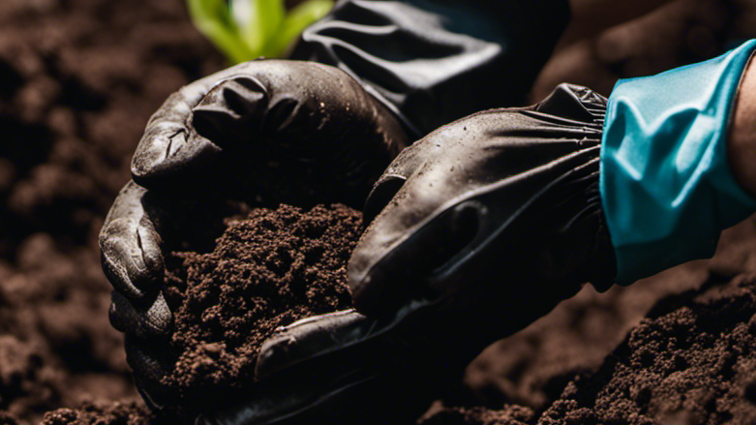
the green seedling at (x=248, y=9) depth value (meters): 0.69
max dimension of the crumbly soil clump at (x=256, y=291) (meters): 0.09
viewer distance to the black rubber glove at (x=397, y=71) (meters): 0.58
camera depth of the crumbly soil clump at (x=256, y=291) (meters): 0.50
